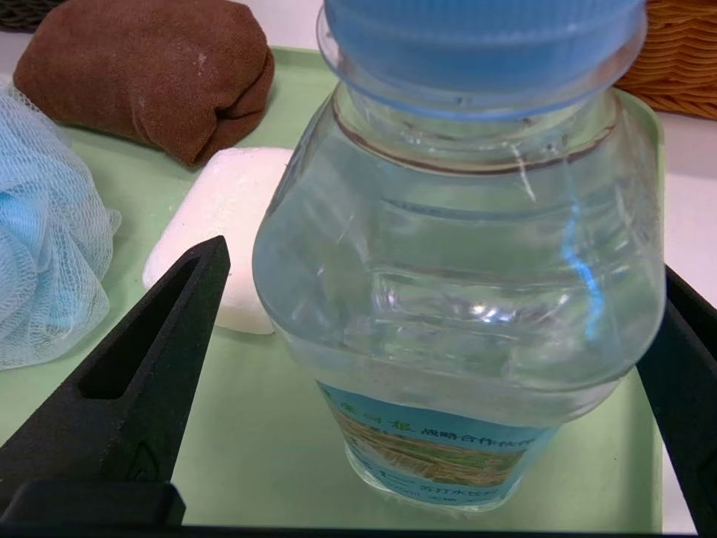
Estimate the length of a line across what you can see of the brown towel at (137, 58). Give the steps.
Physical size ≈ 12.7 cm
Edge pixels: (40, 26), (266, 102)
Size in pixels = sqrt((266 - 40)^2 + (102 - 26)^2) = 238 px
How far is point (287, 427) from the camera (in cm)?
18.2
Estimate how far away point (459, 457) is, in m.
0.09
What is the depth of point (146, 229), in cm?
24.3
